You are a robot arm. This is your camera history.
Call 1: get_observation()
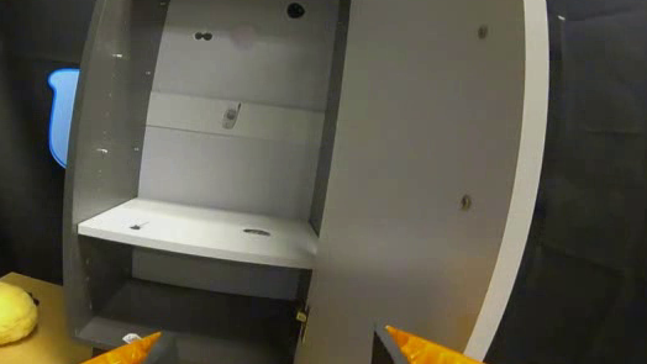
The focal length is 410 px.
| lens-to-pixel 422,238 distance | 220 mm |
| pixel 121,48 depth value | 494 mm |
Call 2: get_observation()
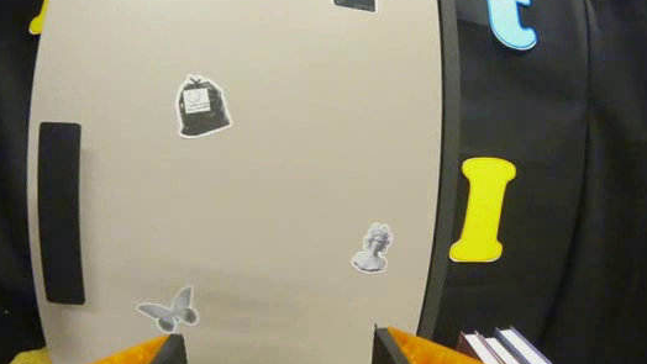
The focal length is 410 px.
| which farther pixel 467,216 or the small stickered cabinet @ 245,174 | pixel 467,216 |
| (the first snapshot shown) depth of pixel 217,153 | 729 mm |
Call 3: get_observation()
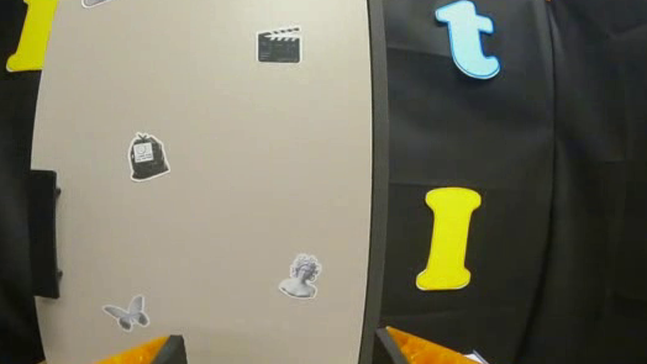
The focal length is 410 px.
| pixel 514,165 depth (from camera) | 962 mm |
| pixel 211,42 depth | 360 mm |
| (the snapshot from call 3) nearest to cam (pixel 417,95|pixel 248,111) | pixel 248,111 |
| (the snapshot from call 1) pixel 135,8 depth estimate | 500 mm |
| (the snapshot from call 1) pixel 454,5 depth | 200 mm |
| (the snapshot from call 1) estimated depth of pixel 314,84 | 745 mm |
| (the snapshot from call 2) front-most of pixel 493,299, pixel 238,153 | pixel 238,153 |
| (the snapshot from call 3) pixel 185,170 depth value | 356 mm |
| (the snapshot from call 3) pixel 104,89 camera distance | 350 mm |
